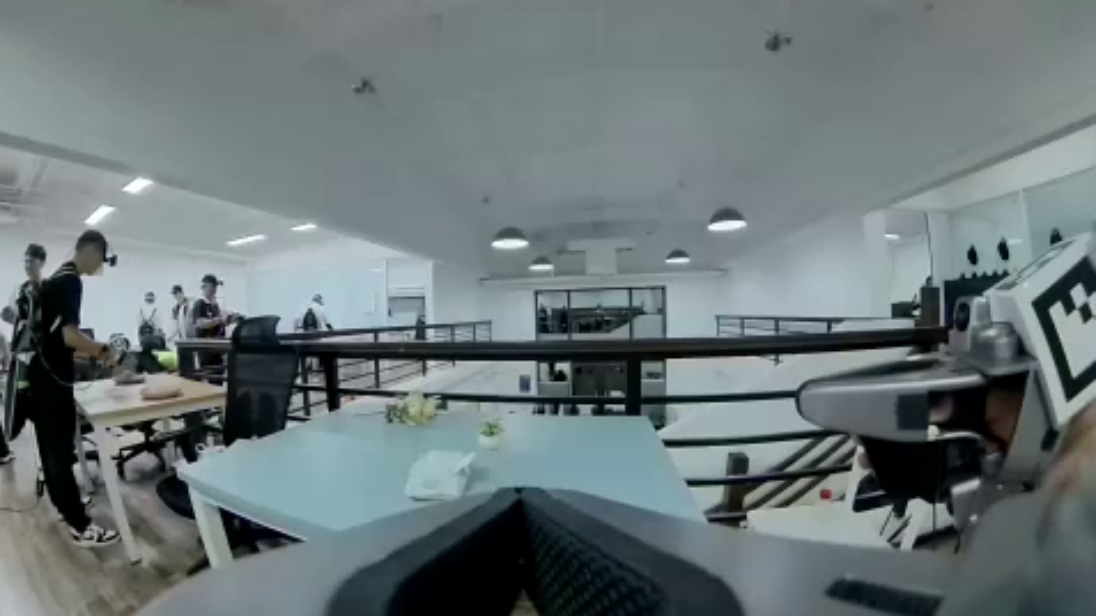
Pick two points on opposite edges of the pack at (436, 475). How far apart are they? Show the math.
Physical size ≈ 13.6 cm
Edge pixels: (407, 475), (472, 475)
Size in pixels = 472 - 407 = 65 px
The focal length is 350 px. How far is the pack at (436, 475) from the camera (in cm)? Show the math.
Distance from the camera = focal length · physical size / size in pixels = 350 · 13.6 / 65 = 73.2 cm
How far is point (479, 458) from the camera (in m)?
0.844
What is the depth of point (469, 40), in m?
2.545
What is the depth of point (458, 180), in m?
5.109
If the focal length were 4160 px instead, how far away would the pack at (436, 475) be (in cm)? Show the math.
Distance from the camera = focal length · physical size / size in pixels = 4160 · 13.6 / 65 = 870.4 cm
